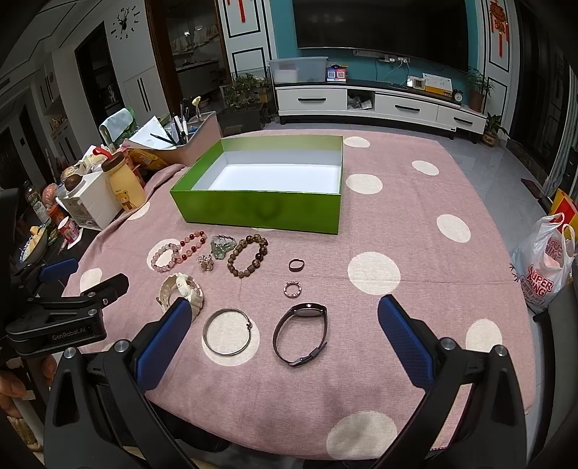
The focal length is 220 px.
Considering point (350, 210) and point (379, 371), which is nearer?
point (379, 371)

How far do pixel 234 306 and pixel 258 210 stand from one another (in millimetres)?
140

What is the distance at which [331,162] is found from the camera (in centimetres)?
45.4

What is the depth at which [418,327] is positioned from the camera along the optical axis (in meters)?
0.075

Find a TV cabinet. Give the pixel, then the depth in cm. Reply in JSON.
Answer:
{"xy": [379, 105], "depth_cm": 153.2}

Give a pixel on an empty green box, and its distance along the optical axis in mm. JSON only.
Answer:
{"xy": [253, 211], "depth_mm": 327}

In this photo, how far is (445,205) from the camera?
0.346 meters

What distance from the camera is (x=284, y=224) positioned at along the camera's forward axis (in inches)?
13.16

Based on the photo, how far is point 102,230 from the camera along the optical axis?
1.347 ft

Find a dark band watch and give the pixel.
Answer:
(301, 334)

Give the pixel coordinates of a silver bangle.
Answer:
(226, 331)

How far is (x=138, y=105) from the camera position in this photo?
210.5 cm

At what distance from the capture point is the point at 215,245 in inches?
12.63

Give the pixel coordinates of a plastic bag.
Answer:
[545,260]

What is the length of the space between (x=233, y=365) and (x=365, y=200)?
0.329m

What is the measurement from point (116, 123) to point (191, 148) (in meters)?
0.322

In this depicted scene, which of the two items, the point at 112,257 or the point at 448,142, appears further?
the point at 448,142

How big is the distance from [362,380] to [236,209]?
285 millimetres

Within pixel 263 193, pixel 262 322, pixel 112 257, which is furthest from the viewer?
pixel 112 257

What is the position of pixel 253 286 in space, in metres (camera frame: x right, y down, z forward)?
(-0.043, 0.068, 0.283)

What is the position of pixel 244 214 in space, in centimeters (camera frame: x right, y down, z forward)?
(-6.3, -3.0, 33.6)

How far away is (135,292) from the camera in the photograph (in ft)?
0.946
